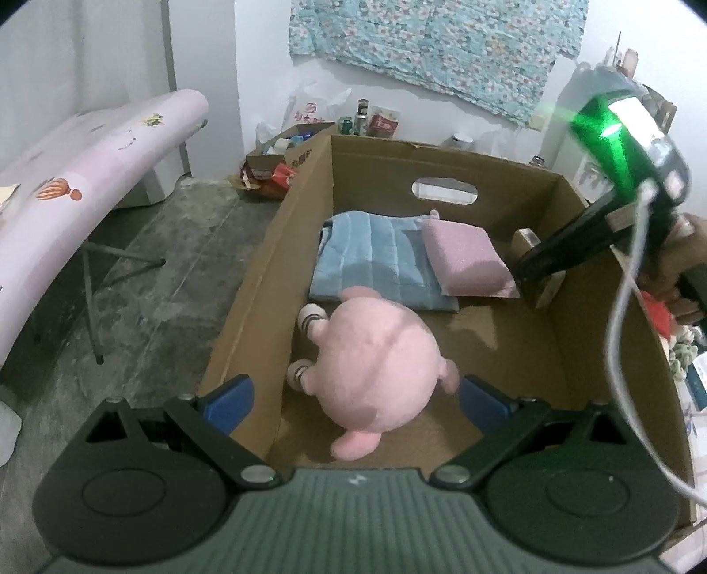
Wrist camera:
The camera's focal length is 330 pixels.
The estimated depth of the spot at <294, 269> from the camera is 0.25 metres.
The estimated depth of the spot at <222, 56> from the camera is 0.85 metres.
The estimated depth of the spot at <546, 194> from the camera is 0.33 metres.
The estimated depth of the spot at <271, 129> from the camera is 1.19 metres.
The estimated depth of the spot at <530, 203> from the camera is 0.34 metres.
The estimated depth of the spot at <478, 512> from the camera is 0.05 metres.
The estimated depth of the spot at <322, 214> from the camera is 0.33 metres.
